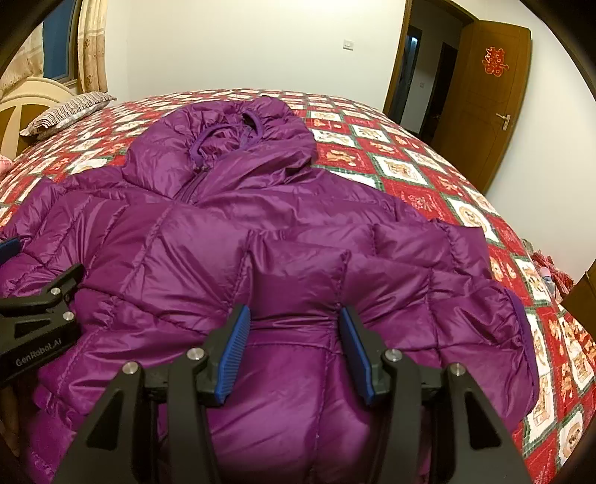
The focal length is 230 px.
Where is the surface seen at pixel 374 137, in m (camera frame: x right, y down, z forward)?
(0.167, -0.236, 0.391)

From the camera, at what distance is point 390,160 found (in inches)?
12.01

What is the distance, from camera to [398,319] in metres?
0.106

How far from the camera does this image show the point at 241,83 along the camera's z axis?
54.08 inches

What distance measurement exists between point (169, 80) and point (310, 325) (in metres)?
2.059

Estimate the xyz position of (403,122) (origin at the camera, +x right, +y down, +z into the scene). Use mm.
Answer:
(1807, -2126, 2876)

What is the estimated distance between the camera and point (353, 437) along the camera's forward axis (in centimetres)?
6.0

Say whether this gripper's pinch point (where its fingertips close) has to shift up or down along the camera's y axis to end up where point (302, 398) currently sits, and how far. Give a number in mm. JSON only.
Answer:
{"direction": "down", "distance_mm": 19}

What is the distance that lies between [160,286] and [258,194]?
0.088 meters

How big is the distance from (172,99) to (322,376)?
3.533 feet

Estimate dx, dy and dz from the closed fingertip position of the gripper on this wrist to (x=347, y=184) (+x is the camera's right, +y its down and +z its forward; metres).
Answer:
(0.047, -0.098, 0.056)

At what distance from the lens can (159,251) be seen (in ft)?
0.347

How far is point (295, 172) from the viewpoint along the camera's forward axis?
18.3cm

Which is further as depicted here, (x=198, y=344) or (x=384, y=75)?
(x=384, y=75)

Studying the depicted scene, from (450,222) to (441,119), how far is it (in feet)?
8.389

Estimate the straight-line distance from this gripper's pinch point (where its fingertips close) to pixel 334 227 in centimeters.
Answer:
5.9

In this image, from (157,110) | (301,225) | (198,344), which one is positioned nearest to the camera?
(198,344)

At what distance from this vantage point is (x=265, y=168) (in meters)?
0.172

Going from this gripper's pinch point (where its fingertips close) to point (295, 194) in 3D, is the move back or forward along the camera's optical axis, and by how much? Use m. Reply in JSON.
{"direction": "forward", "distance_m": 0.031}

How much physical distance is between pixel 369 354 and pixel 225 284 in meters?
0.073

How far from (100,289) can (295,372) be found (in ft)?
0.362

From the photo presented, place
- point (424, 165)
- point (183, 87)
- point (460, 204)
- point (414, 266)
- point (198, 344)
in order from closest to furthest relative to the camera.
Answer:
1. point (198, 344)
2. point (414, 266)
3. point (460, 204)
4. point (424, 165)
5. point (183, 87)

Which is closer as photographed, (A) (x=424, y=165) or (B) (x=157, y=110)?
(A) (x=424, y=165)

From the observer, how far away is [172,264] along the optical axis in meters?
0.105

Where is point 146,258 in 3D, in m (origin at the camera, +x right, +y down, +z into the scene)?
(-0.076, 0.002, 0.103)

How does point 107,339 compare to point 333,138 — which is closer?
point 107,339

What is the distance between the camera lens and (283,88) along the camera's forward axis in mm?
1454
